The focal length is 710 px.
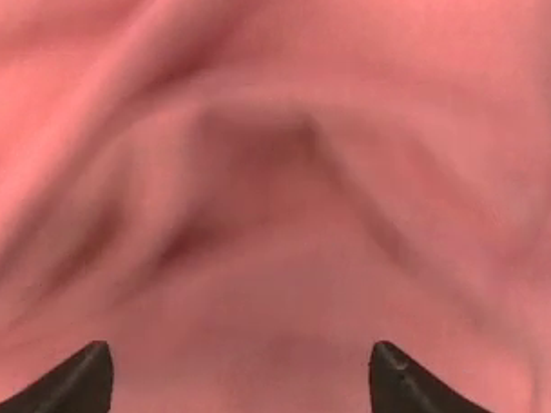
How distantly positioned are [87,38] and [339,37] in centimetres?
6.0

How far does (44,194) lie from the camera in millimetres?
178

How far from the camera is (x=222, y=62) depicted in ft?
0.57

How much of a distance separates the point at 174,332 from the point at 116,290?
0.061 feet

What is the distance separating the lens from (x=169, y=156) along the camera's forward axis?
17.7 centimetres

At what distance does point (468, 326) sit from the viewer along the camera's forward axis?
18.2 centimetres

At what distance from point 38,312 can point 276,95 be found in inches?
3.25

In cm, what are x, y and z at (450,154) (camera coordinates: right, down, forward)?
(4.2, -1.2, 17.7)

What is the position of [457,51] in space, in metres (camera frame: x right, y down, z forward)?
(0.043, -0.036, 0.174)

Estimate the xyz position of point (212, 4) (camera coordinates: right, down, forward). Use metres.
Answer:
(-0.015, -0.047, 0.172)

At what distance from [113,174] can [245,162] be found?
33 mm

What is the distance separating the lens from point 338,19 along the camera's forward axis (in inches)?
6.80

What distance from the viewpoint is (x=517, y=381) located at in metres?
0.18

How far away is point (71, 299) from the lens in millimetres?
181

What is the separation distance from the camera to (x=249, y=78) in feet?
0.57

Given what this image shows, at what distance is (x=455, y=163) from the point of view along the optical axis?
0.18 metres

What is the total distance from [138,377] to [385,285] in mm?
69

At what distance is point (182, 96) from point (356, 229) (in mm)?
54
